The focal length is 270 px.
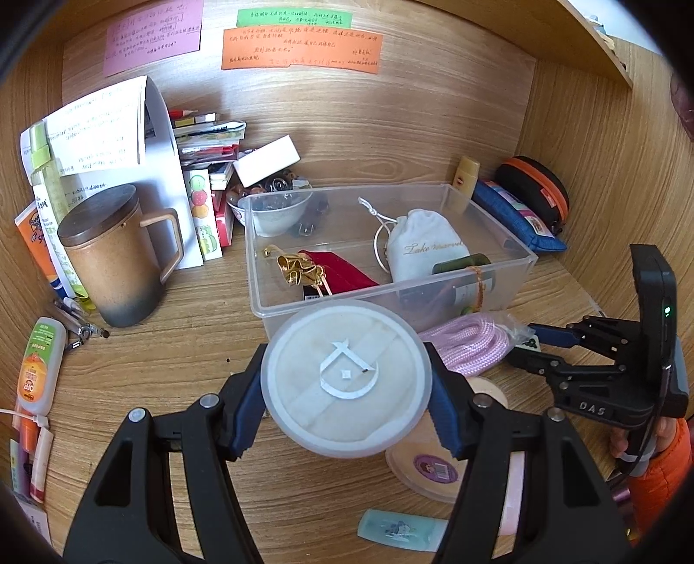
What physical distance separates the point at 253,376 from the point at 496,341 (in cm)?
15.9

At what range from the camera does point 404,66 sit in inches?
11.17

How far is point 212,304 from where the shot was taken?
23.6 cm

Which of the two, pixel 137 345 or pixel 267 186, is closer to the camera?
pixel 137 345

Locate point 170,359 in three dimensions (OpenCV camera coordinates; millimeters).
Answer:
(-150, 68, 184)

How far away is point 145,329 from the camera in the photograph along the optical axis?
200mm

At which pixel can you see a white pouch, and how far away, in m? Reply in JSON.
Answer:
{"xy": [422, 247], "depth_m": 0.262}

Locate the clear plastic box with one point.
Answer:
(433, 299)

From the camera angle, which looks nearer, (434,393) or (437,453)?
(434,393)

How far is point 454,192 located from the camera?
1.025ft

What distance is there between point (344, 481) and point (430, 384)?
0.352 ft

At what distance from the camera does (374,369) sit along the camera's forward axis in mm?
94

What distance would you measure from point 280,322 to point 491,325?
0.15 meters

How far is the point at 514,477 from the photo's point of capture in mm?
106

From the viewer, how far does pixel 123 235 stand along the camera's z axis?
156 millimetres

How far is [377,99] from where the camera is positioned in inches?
12.38

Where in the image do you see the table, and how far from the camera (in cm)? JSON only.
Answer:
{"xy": [181, 346], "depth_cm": 19.6}

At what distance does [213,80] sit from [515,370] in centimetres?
47.2

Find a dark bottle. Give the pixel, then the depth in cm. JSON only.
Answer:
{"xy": [466, 277], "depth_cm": 18.9}

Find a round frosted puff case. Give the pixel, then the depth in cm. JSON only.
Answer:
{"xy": [347, 380], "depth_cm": 9.1}

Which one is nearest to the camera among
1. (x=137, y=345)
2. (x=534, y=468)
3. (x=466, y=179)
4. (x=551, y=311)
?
(x=534, y=468)

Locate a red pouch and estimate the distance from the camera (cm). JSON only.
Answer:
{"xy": [342, 271], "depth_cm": 27.0}

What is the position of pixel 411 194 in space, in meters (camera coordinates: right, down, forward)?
(0.081, -0.107, 0.312)
